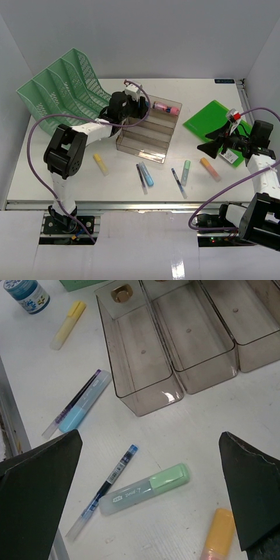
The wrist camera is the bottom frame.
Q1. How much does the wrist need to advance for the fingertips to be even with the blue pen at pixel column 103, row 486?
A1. Close to 0.047 m.

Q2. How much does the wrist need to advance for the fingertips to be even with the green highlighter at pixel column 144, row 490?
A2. Close to 0.033 m.

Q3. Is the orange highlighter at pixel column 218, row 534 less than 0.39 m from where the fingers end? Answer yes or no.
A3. Yes.

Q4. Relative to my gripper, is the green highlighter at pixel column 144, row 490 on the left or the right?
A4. Left, as far as I can tell.

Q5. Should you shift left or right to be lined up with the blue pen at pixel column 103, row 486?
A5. Left, judging by the image.

